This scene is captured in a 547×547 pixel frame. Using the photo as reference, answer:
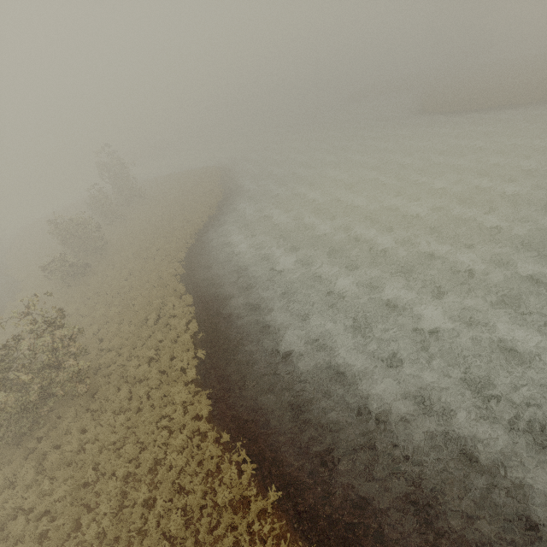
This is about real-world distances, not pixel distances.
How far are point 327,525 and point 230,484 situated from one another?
3573 mm

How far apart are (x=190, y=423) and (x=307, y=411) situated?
5106 mm

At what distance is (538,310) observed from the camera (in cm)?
1285

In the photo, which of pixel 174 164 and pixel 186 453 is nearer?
pixel 186 453

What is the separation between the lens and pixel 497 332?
12.5 metres

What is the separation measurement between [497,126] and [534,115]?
13.4ft

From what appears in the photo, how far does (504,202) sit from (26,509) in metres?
32.3

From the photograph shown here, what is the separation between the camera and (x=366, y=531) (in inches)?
326

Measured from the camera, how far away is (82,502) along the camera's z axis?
10.4m

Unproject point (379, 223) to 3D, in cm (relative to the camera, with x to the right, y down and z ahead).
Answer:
(854, -401, 2195)

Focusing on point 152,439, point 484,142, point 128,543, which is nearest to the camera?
point 128,543

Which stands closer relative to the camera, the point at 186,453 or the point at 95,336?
the point at 186,453

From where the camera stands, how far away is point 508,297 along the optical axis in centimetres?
1378

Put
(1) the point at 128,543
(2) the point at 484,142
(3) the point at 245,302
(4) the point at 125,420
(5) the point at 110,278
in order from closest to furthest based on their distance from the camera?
(1) the point at 128,543
(4) the point at 125,420
(3) the point at 245,302
(5) the point at 110,278
(2) the point at 484,142

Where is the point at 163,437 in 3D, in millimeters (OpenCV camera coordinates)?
(-4624, 6891, 11516)

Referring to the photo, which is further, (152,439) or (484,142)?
(484,142)

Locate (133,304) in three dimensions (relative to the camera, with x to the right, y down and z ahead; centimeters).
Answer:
(-1034, 231, 2023)

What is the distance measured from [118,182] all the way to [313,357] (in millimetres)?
34984

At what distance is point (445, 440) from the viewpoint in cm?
965

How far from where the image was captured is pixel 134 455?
11.4m
